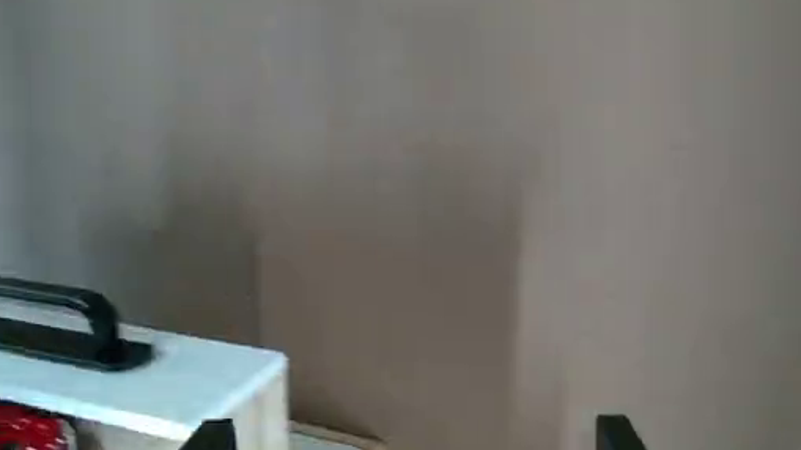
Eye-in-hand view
Query: Reading the photo right to left like a line of Arabic text, do you come to the handle near column 101, row 350 after or before the photo's centre?
Result: After
Query: With the camera turning rightward, would whatever is at the centre of the current view leave the shot earlier or later than the handle near column 101, row 350?
Result: Later
Query: In the camera's view, which direction should the gripper travel to get farther from the red toy car near column 3, row 441, right or left?
Result: Right
Query: Is 'go left' good advice for getting the gripper to the red toy car near column 3, row 441, judging by the camera view?
Result: Yes
